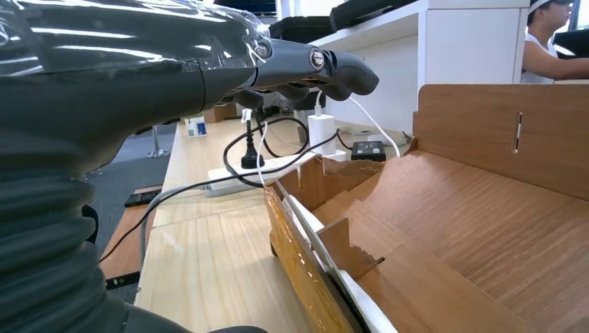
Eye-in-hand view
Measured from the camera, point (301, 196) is twenty-seven centimetres away.
